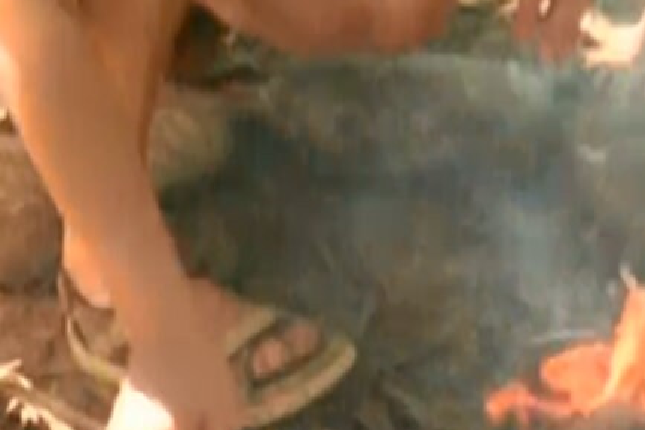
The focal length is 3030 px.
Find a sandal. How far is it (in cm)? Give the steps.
Pixel: (240, 350)
Edges: (67, 329), (341, 380)
Size in pixels = √((341 − 67)² + (380 − 329)²) = 279 px
Physical size ≈ 23.4 cm
Distance = focal length × physical size ÷ size in pixels = 3030 × 23.4 ÷ 279 = 254.1 cm
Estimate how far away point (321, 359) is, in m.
2.581
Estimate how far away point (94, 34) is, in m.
2.394
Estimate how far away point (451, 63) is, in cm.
258.3
